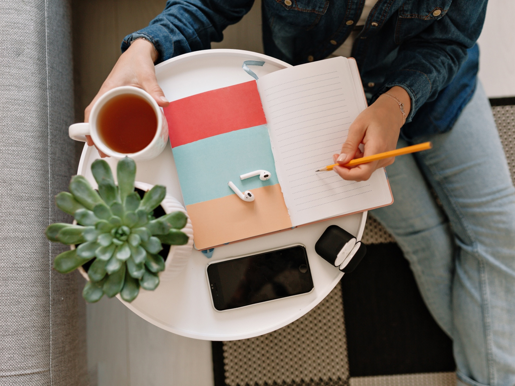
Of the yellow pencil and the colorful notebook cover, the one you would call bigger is the colorful notebook cover.
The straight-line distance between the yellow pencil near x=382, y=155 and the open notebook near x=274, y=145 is 146 millimetres.
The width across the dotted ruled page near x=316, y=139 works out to 133 millimetres.
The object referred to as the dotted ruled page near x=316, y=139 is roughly 207 millimetres long.
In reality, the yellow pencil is 6 millimetres wide.
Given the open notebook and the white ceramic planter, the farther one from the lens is the open notebook.
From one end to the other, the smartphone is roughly 141 millimetres.
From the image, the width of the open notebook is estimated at 272 millimetres.
